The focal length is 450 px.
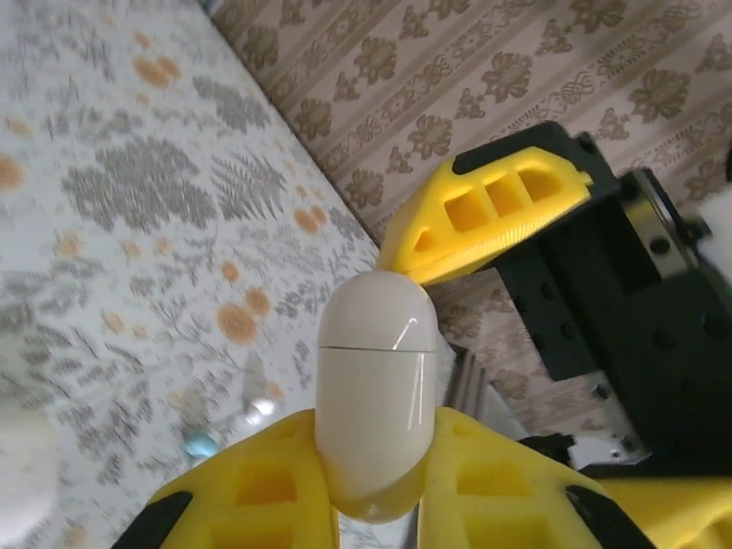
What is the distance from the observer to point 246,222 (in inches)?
19.00

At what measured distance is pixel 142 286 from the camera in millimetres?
341

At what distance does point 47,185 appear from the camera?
0.322 meters

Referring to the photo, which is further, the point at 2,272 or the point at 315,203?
the point at 315,203

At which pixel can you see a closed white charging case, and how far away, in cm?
(378, 389), 6.9 cm

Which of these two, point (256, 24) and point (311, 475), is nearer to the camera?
point (311, 475)

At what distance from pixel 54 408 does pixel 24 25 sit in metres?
0.343

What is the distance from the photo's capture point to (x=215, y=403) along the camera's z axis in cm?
33.8

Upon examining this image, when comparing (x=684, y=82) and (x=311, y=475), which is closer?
(x=311, y=475)

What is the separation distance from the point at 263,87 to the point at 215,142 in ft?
0.898

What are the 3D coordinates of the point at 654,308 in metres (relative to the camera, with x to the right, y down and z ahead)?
(0.087, 0.010, 0.135)

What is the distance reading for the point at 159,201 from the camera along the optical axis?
1.313 feet

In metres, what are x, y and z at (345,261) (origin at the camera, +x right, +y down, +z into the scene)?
(-0.033, -0.019, 0.608)

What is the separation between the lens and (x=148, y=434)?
0.287 metres

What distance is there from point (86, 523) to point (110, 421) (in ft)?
0.185

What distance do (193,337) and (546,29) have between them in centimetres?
58.4

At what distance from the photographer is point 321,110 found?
28.32 inches

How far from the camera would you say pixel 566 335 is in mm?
163
